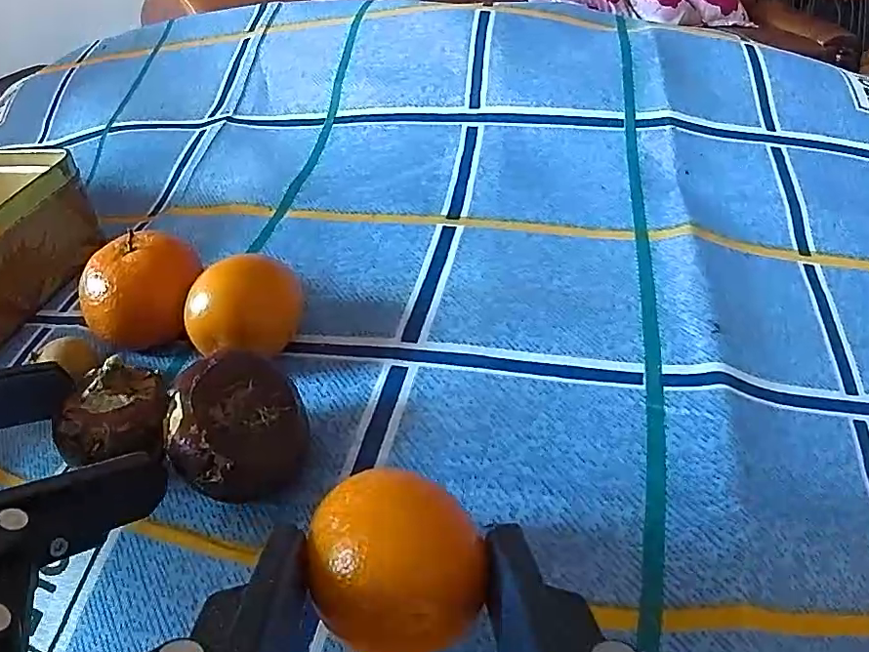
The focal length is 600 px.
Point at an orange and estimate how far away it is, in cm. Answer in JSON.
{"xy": [396, 557], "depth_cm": 10.2}
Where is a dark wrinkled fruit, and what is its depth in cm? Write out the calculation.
Pixel: (234, 416)
Endpoints: (237, 350), (237, 502)
Span in pixels = 502 − 350 = 152 px
Actual span ≈ 3.9 cm
Depth = focal length × actual span ÷ span in pixels = 600 × 3.9 ÷ 152 = 15.4 cm
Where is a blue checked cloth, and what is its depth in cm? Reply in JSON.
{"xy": [804, 377], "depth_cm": 16.5}
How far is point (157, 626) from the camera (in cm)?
13.2
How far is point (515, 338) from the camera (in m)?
0.19
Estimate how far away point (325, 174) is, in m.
0.28
